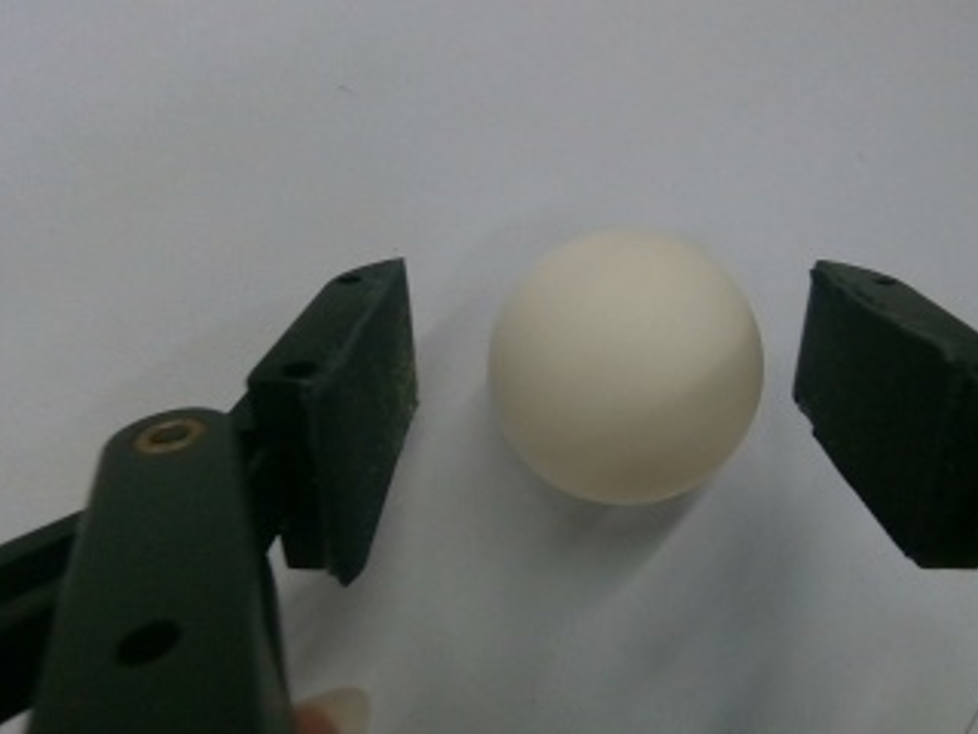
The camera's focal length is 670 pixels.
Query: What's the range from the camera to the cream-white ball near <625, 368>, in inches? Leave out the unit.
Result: 3.3
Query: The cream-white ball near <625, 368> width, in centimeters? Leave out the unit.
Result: 3.8
